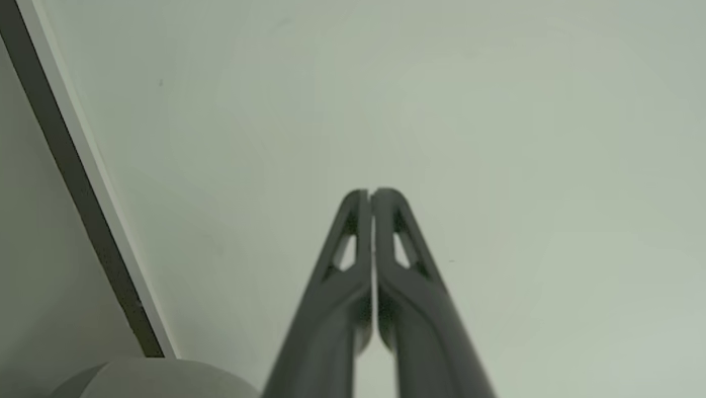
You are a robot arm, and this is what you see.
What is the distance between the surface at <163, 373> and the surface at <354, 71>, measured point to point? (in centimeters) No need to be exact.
Roughly 49 centimeters in a straight line.

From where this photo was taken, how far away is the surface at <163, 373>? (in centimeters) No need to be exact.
It's about 70 centimeters away.

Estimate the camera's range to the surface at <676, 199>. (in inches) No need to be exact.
29 inches from the camera.

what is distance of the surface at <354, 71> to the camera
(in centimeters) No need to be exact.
That's 64 centimeters.

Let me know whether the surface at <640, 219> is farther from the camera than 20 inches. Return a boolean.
True

